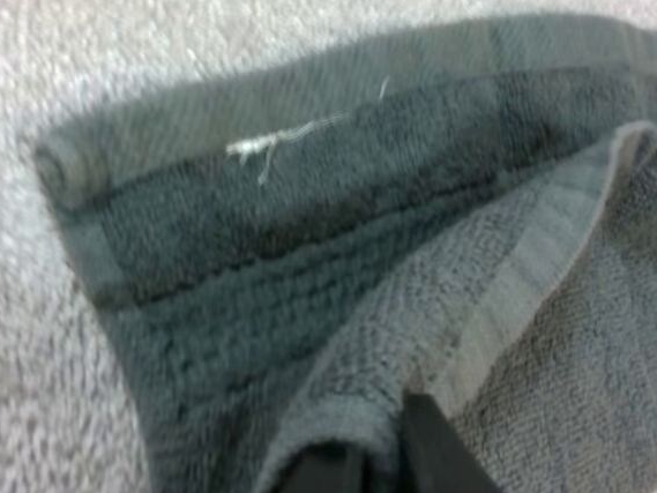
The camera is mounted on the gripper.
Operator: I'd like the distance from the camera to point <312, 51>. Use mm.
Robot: Somewhere near 176 millimeters.
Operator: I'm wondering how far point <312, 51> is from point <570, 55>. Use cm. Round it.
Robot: Roughly 6 centimeters.
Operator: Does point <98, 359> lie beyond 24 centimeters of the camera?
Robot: nope
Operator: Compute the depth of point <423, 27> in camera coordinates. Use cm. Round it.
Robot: Depth: 18 centimeters.
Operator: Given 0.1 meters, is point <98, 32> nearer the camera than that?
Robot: nope
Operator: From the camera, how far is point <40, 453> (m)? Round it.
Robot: About 0.14 meters.
